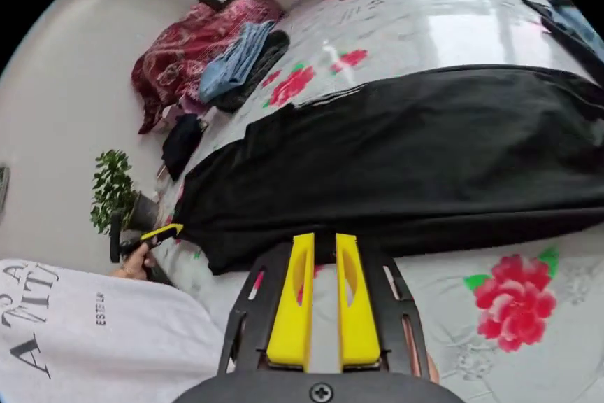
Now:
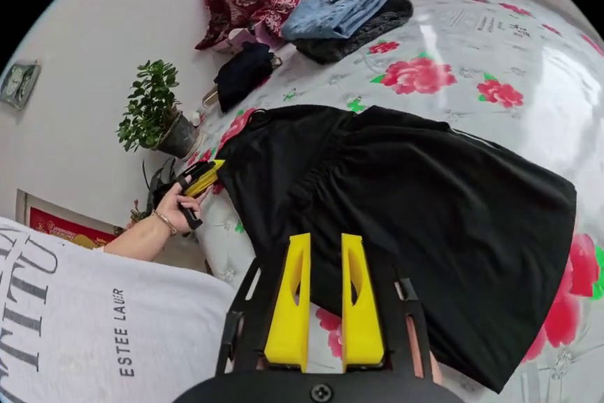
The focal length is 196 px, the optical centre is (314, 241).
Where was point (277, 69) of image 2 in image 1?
[205, 130]
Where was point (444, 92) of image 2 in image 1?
[308, 86]
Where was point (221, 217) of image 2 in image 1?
[183, 260]
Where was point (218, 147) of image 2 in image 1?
[174, 209]
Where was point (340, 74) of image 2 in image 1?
[244, 113]
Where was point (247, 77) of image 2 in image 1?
[184, 144]
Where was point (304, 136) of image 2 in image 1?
[221, 168]
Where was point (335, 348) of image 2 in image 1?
hidden
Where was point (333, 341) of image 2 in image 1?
hidden
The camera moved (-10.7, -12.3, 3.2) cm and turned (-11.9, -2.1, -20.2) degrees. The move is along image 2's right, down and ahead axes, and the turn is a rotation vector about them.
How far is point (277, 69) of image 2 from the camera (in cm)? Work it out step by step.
In image 1: (205, 130)
Lens distortion: too large to triangulate
Depth by eye: about 63.7 cm
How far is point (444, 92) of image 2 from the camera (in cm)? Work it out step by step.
In image 1: (308, 86)
Lens distortion: too large to triangulate
Depth by eye: about 25.4 cm
